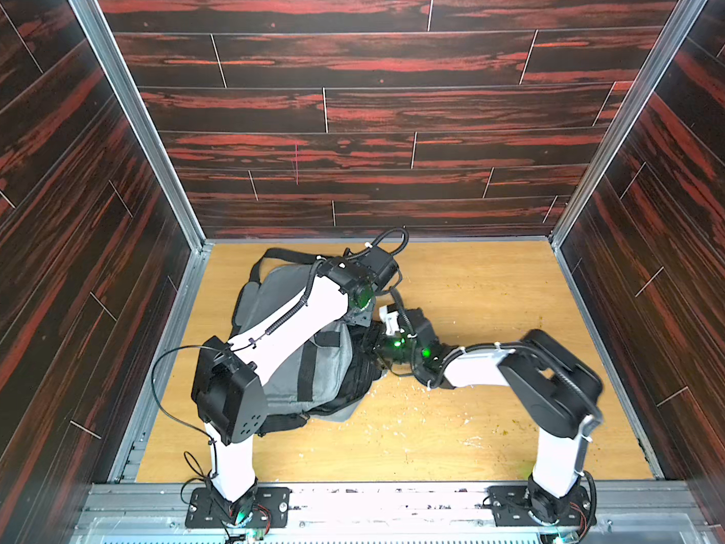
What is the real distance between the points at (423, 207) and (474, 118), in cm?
30.2
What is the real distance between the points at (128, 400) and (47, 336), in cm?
30.9
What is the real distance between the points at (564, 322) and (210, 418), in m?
0.94
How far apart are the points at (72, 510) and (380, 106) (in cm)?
106.5
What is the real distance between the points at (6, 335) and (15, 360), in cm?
4.4
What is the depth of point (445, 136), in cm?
96.0
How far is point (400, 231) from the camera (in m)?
0.72
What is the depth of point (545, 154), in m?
1.01
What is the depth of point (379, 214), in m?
1.16
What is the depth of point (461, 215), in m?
1.15
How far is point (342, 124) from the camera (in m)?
0.93
